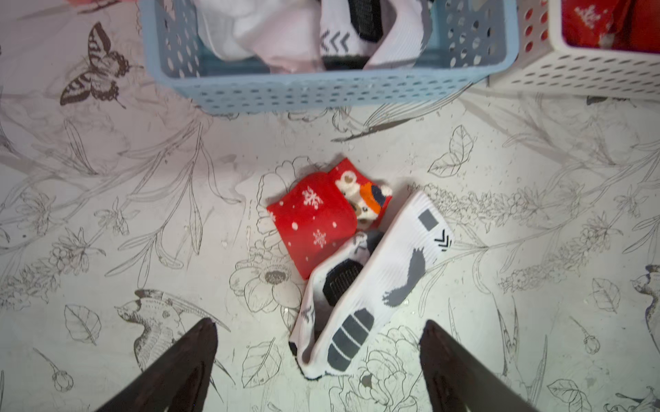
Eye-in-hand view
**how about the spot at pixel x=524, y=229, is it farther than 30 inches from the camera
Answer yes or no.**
no

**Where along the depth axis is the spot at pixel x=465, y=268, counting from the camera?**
10.8 inches

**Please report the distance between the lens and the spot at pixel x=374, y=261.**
8.9 inches

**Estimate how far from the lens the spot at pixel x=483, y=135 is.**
10.8 inches

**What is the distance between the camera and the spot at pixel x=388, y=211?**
10.5 inches

